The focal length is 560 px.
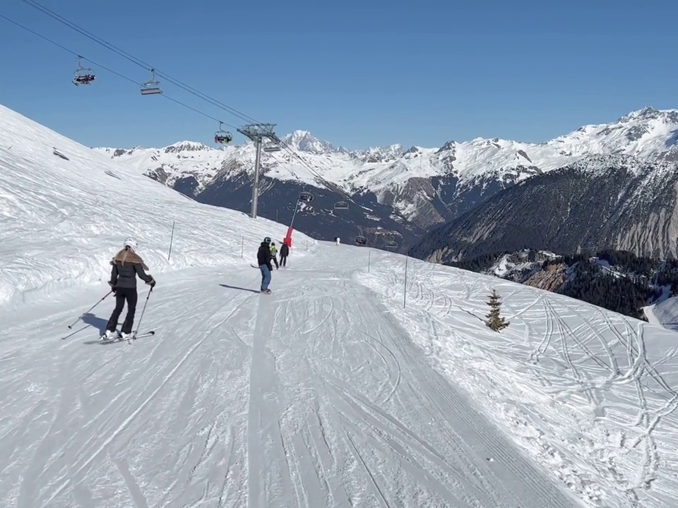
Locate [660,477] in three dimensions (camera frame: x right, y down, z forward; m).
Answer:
(5.85, 4.06, 9.92)

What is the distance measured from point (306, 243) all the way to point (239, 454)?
1636 inches

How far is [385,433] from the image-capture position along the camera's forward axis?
847cm

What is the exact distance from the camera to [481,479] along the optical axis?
24.0 feet

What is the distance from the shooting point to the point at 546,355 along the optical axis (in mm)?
19379

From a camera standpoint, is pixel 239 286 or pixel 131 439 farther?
pixel 239 286

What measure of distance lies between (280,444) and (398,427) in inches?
77.0

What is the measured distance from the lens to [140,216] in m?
32.3

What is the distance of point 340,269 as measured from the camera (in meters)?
32.4

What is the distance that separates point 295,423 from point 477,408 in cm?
359

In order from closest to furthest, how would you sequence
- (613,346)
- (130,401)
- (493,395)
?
(130,401) < (493,395) < (613,346)

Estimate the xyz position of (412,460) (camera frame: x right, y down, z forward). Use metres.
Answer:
(1.02, 2.84, 7.64)

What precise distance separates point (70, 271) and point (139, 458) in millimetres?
13081

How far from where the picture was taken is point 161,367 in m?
11.0

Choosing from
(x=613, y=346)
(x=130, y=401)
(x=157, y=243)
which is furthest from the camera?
(x=157, y=243)

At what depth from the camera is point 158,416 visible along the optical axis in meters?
8.63

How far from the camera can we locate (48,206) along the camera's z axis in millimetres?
25092

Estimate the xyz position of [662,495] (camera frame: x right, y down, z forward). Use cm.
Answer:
(534, 399, 899)

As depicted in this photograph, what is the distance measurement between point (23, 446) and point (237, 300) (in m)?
11.5

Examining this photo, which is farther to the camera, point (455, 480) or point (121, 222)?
point (121, 222)

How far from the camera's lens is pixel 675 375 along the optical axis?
18.1 metres

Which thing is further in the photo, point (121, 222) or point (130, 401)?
point (121, 222)

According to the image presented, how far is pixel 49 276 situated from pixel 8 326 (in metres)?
4.26
